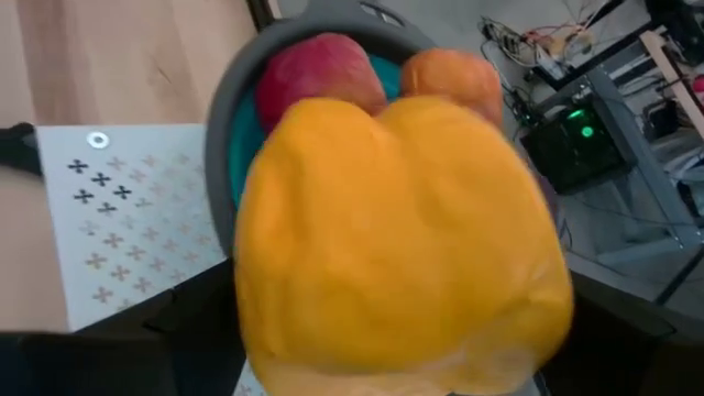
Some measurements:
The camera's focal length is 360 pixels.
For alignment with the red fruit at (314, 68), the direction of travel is left.
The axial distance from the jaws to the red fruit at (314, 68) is 0.056m.
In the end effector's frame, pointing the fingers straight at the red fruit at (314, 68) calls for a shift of 0.026m left and 0.055m up.
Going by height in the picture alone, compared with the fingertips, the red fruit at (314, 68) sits higher.
